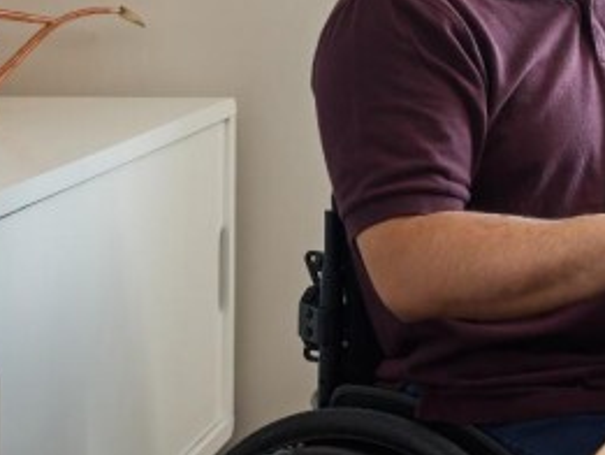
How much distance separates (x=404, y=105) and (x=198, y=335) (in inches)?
49.0

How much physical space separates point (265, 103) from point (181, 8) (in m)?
0.21

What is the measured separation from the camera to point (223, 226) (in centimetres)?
332

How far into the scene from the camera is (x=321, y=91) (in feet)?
6.84

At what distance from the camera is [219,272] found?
331 cm

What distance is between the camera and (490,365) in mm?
2051

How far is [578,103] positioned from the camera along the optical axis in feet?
7.21

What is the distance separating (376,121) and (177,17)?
1.44m

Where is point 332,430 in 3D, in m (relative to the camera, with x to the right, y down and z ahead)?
(0.03, 0.18, 1.86)

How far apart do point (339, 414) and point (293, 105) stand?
1.59m

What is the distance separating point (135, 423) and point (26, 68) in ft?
2.64

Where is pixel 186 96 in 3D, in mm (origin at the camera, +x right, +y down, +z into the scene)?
(-191, -217, 3423)

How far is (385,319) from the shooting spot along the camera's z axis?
2.13 m

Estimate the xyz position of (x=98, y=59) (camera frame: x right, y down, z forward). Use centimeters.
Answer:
(-34, -28, 343)

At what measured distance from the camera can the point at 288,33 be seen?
11.1 feet

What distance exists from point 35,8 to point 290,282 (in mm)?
618

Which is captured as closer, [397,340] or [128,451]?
[397,340]

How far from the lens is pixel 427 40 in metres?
2.07

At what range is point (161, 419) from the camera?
3021mm

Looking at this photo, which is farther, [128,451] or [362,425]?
[128,451]
